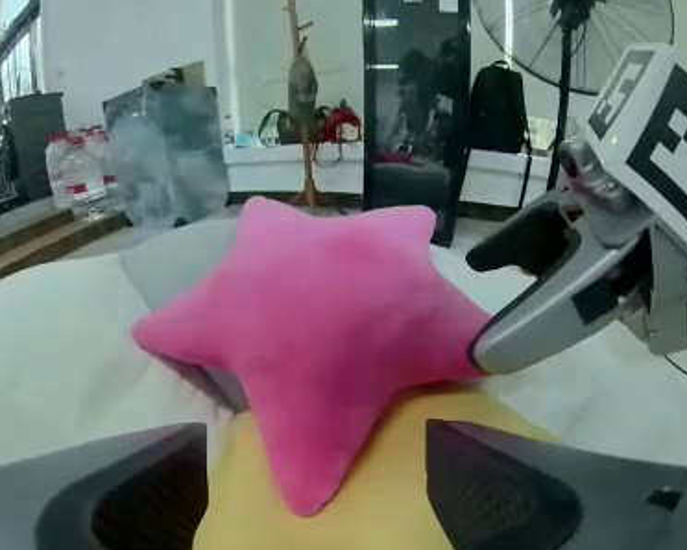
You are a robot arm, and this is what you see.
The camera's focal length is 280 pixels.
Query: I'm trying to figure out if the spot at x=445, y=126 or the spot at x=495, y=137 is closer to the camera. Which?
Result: the spot at x=445, y=126
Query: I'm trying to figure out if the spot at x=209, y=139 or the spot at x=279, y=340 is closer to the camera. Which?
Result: the spot at x=279, y=340
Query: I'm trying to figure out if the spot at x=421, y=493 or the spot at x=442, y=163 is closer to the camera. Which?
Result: the spot at x=421, y=493
